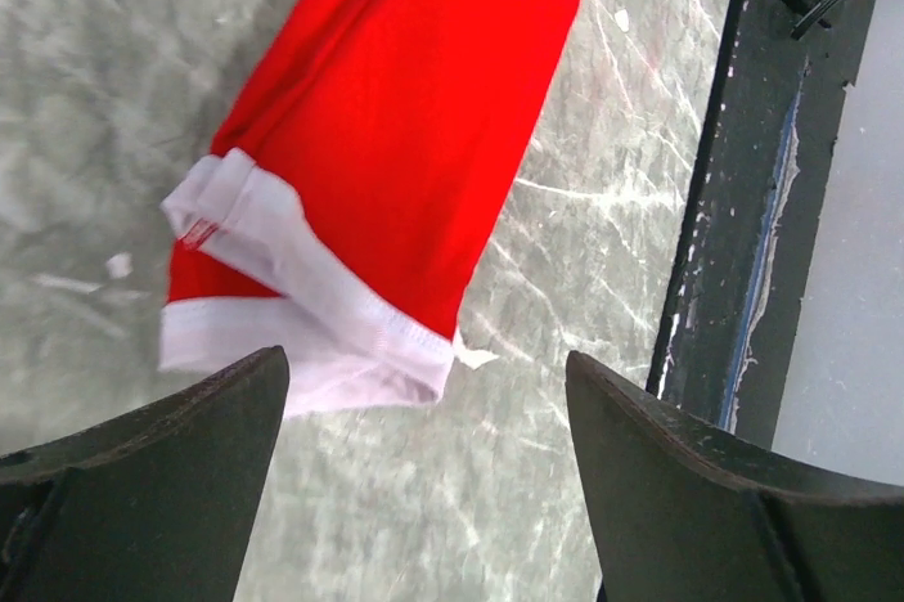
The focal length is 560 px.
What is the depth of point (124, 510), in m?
0.075
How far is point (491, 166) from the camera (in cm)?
22.0
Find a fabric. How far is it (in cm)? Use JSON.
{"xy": [333, 210], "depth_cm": 18.8}
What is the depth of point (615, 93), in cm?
27.0
